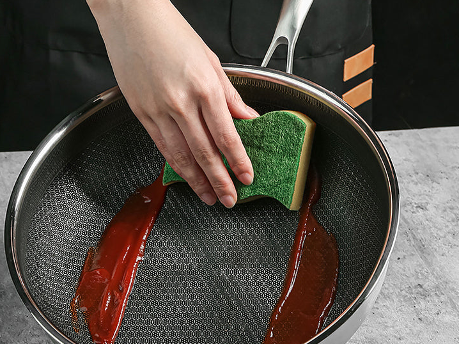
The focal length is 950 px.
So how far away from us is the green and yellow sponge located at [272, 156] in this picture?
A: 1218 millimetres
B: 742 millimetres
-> B: 742 millimetres
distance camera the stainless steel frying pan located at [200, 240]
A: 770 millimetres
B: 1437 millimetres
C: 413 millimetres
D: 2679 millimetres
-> A: 770 millimetres
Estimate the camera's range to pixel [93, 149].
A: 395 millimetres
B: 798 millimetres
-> B: 798 millimetres
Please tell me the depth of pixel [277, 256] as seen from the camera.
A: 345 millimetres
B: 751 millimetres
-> B: 751 millimetres
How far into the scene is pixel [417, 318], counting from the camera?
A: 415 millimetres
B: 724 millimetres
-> B: 724 millimetres
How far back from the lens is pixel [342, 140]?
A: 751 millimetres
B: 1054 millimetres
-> A: 751 millimetres
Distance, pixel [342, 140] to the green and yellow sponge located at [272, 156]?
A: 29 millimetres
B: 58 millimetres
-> B: 58 millimetres
